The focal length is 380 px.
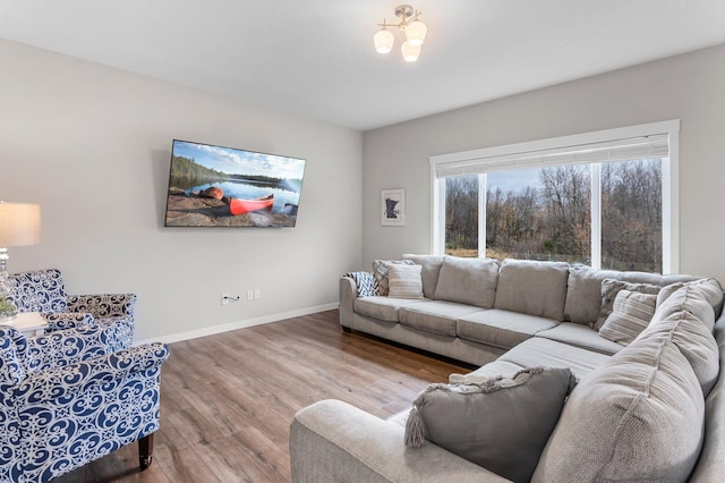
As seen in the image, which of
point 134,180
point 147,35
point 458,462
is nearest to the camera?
point 458,462

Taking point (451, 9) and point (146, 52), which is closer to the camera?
point (451, 9)

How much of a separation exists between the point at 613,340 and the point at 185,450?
2.79 m

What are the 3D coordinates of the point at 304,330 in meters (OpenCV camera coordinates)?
(-0.68, 1.03, 4.38)

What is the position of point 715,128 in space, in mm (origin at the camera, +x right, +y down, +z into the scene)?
(2797, -893, 2990)

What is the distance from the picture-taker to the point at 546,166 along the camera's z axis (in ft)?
13.0

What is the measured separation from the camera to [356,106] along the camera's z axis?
4.48 metres

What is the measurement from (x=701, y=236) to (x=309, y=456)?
11.7 ft

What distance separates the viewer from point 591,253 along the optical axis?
372 cm

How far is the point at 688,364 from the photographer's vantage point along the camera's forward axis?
99cm

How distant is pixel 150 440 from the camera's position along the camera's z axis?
1932mm

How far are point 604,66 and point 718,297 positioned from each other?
2165 mm

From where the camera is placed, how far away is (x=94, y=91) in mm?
3383

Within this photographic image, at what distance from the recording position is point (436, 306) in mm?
3682

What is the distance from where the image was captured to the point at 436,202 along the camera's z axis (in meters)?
4.83

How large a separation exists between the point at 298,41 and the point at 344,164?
2.62 m

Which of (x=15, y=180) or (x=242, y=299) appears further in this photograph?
(x=242, y=299)

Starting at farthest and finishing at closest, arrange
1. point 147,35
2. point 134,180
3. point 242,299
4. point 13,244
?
point 242,299
point 134,180
point 147,35
point 13,244

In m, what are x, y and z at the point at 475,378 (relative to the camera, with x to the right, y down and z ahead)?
(0.41, 0.50, 1.38)

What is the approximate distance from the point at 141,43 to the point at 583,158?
160 inches

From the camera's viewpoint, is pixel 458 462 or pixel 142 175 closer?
pixel 458 462

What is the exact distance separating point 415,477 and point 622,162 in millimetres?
3737

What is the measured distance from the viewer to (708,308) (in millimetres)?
1775
